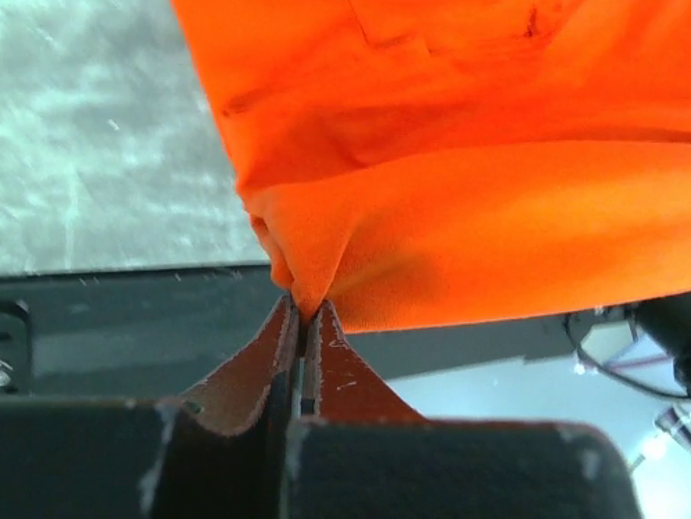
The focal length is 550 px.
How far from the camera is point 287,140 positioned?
0.797ft

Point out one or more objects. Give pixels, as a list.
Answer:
- cloth (472, 145)

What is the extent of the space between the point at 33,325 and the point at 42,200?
7.6cm

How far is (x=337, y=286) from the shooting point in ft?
0.482

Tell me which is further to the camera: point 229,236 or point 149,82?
point 229,236

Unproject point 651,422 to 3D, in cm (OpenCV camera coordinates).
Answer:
(42.5, 22.6, 76.6)

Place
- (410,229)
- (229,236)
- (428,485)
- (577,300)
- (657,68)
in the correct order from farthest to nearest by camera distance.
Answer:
1. (229,236)
2. (657,68)
3. (577,300)
4. (410,229)
5. (428,485)

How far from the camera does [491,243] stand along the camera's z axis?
15.8cm

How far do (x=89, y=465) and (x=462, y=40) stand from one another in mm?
264

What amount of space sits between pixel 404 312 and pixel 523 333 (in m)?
0.353

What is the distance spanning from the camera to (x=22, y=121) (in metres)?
0.216

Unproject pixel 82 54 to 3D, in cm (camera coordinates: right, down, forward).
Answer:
(-10.5, -8.2, 21.0)

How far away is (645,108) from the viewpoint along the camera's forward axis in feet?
0.736

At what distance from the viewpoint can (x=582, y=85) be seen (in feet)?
0.853

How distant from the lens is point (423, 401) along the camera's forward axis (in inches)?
19.11

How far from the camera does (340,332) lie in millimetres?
116

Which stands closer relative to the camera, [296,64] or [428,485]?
[428,485]

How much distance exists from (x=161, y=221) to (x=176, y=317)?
66 mm
